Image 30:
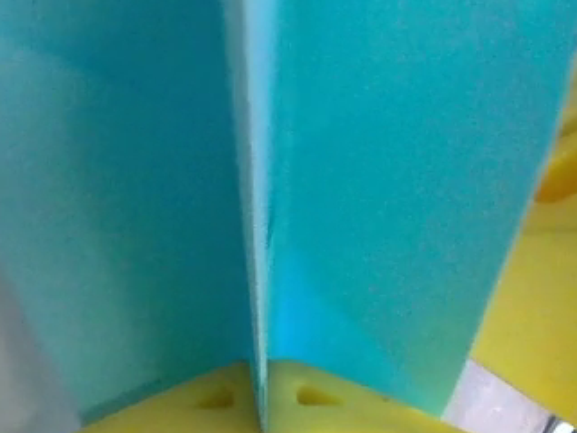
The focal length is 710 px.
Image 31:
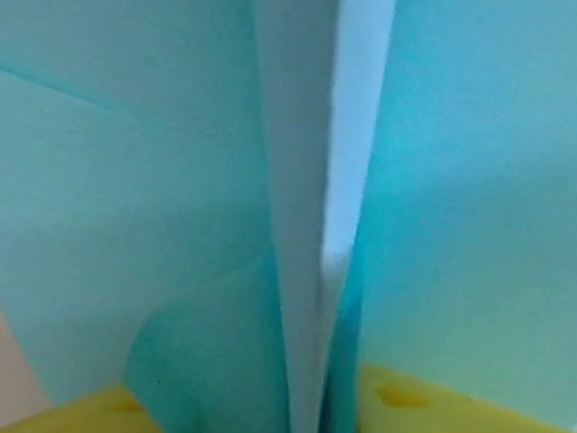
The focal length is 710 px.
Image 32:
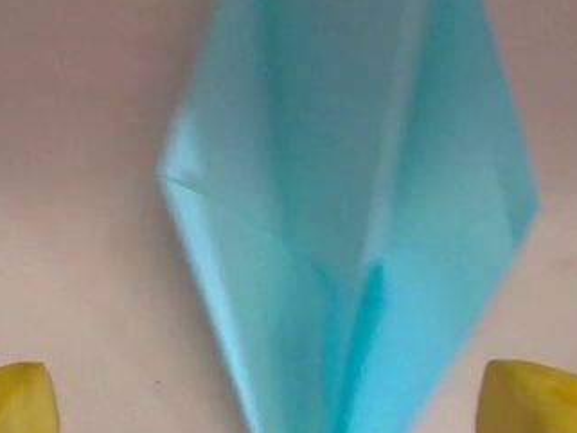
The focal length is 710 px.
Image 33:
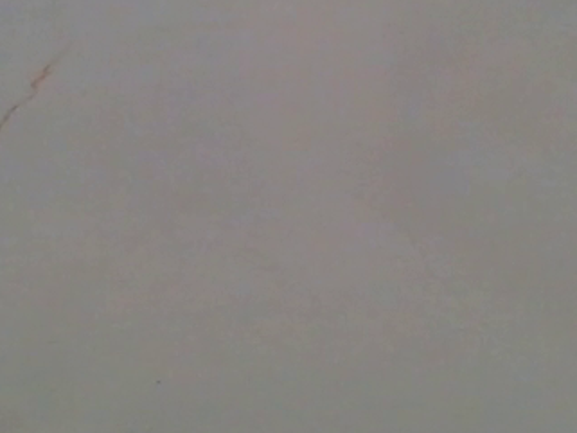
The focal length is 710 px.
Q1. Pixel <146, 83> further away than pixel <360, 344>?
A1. Yes.

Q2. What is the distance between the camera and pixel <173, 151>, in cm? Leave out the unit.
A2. 21.4

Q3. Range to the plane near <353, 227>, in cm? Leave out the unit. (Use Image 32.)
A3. 23.7

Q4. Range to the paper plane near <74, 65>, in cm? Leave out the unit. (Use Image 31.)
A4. 8.3

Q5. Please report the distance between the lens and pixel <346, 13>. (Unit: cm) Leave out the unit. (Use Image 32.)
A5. 24.3

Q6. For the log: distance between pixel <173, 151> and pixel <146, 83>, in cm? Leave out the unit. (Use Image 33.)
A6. 3.2

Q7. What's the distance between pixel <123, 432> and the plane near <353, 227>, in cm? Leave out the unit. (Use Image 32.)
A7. 9.7

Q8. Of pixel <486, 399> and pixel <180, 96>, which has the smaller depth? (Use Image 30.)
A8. pixel <180, 96>

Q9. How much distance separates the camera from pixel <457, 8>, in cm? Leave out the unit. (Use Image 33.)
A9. 23.6

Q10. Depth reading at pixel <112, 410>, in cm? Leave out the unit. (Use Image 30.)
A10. 10.0

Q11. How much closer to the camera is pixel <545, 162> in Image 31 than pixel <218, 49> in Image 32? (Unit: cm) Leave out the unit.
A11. 13.0

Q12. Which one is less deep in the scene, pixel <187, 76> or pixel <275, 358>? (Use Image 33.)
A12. pixel <275, 358>

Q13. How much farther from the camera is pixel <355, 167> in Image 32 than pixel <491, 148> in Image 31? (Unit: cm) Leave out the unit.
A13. 15.1

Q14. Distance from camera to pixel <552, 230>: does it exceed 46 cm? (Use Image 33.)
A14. No.

